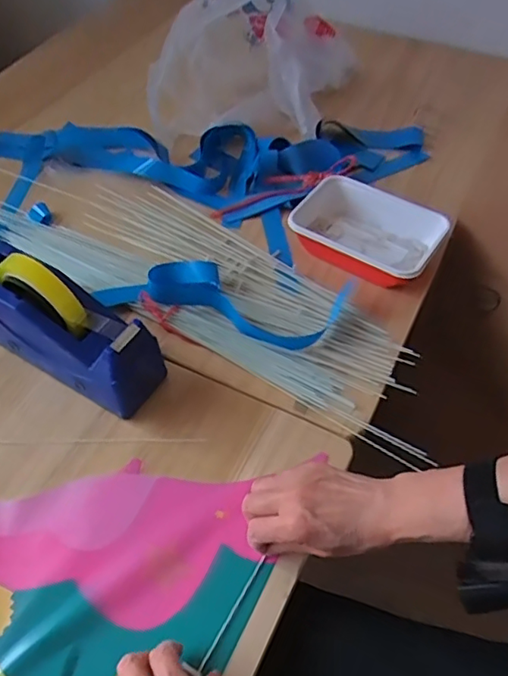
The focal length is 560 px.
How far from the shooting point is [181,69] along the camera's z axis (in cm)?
79.6

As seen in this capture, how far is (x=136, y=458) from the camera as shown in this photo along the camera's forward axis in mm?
535

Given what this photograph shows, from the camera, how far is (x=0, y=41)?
1.526 meters

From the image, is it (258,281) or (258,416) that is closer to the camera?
(258,416)

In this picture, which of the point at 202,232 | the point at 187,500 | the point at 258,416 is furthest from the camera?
the point at 202,232

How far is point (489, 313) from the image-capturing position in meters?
0.722

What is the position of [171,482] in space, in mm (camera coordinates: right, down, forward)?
(-77, 136, 522)

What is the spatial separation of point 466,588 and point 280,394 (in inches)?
9.93

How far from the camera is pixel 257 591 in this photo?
1.520 feet

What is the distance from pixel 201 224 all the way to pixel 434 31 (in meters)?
0.428

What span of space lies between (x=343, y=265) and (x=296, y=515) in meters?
0.346

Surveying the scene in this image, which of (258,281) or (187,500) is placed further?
(258,281)

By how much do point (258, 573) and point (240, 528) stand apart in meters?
0.042

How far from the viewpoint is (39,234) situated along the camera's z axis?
2.343 ft

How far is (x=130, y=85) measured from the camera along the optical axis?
3.940 ft

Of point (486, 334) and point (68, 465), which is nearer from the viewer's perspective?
point (68, 465)

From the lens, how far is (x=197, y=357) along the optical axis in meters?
0.607

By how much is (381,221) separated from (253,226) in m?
0.163

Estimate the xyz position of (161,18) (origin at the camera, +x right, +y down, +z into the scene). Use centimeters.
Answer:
(-17.6, -60.2, 109.2)

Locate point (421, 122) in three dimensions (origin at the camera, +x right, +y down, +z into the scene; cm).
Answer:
(26.6, -34.1, 92.3)

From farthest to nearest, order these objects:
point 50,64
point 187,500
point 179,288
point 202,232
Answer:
1. point 50,64
2. point 202,232
3. point 179,288
4. point 187,500

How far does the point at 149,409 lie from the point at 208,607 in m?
0.203

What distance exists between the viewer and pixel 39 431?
1.818ft
